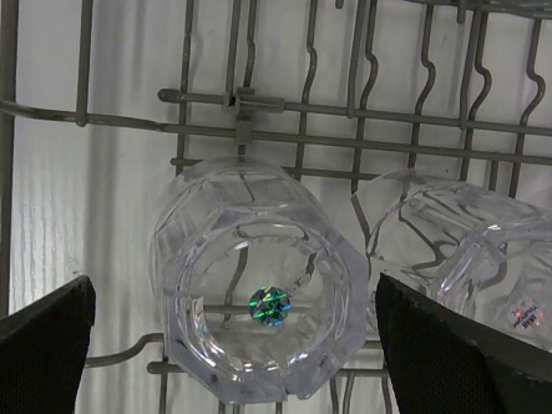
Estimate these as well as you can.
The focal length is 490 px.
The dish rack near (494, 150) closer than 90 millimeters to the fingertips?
no
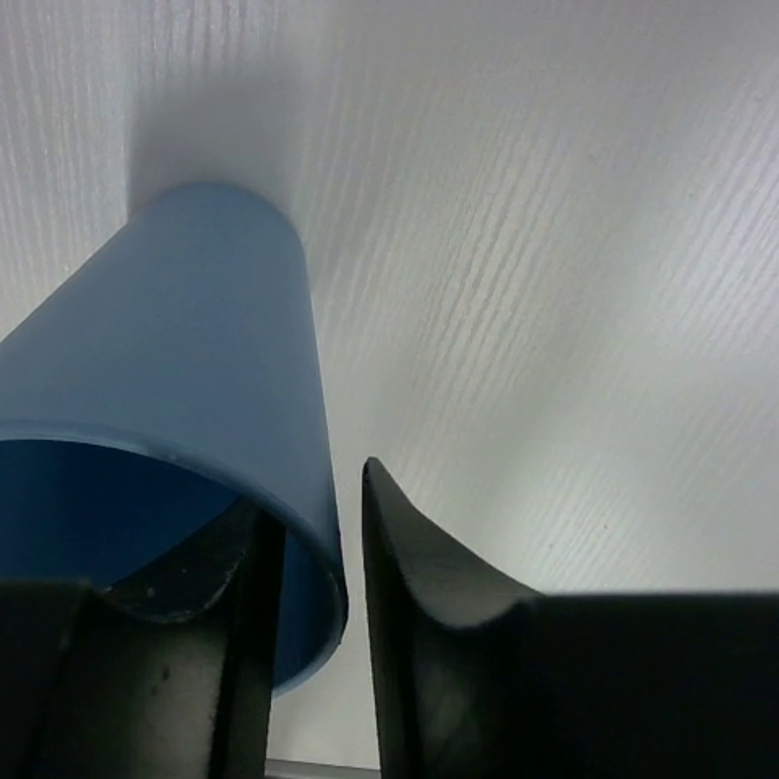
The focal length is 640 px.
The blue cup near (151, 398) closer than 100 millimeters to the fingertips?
yes
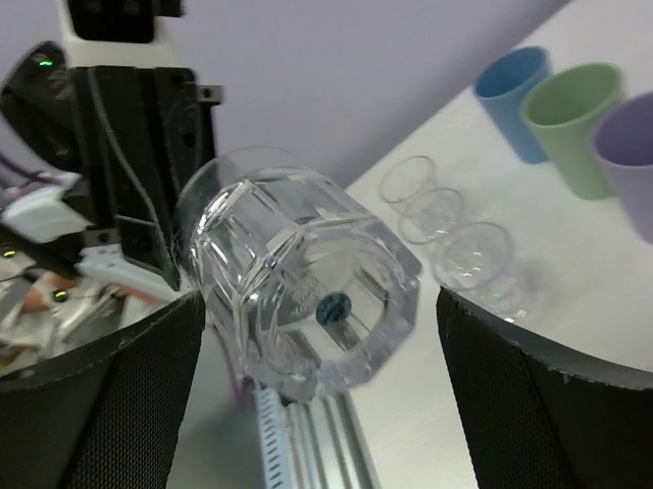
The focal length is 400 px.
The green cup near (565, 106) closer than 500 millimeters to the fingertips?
yes
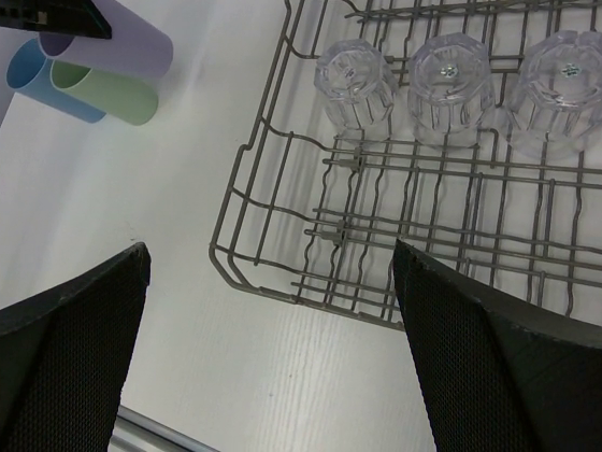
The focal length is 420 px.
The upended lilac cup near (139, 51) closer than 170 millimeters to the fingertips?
no
